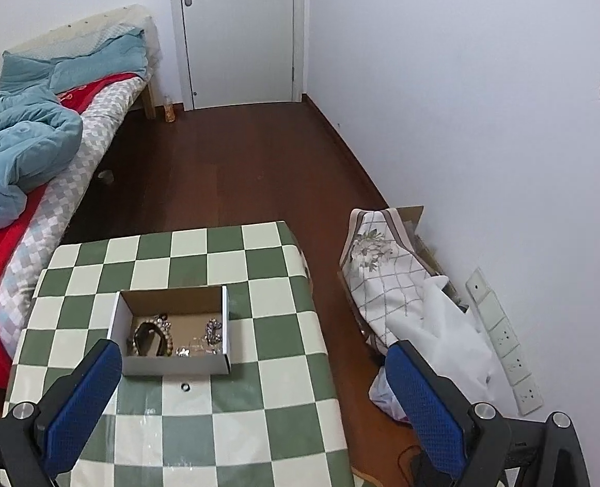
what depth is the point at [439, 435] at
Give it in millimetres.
Around 73 millimetres.
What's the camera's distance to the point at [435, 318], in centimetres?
Somewhere near 73.0 centimetres.
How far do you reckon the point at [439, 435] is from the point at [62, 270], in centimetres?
About 72.6 centimetres, straight-line.
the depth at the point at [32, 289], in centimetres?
Looks like 52.7 centimetres.
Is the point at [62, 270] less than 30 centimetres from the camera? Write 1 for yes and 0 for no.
0
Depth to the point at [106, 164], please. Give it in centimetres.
165.1 centimetres, roughly.
